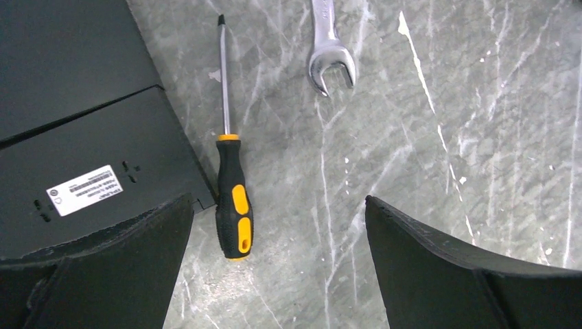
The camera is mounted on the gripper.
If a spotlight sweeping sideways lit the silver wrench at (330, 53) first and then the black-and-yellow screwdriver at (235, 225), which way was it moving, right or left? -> left
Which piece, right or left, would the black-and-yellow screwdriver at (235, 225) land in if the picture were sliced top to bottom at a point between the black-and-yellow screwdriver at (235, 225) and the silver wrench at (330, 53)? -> left
